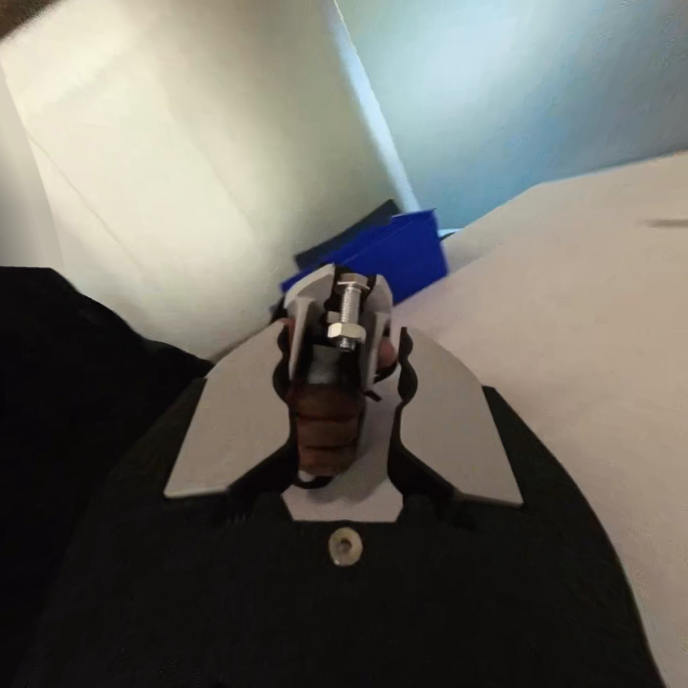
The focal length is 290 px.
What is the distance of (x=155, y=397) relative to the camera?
300 millimetres

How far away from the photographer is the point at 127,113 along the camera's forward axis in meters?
1.102

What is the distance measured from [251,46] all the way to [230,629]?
160.2cm

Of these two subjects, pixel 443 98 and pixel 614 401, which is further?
pixel 443 98

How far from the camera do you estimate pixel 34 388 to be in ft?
0.697

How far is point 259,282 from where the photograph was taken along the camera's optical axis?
4.457ft

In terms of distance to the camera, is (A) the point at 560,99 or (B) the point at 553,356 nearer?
(B) the point at 553,356

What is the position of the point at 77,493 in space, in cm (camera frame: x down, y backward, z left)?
(10.8, -20.8, 19.2)

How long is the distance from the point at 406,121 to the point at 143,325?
1.391 m

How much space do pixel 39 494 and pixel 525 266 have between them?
489 millimetres

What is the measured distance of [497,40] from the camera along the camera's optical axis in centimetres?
55.3

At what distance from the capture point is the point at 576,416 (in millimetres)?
169

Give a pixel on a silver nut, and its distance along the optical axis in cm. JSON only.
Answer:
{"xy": [346, 331], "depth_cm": 13.5}

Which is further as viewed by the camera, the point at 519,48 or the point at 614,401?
the point at 519,48

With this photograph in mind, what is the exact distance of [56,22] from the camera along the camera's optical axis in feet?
3.280

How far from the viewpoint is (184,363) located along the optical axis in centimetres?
37.6

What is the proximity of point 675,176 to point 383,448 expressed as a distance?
46.9cm

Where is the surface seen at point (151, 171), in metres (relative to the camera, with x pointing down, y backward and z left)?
(-0.699, -1.169, 0.780)
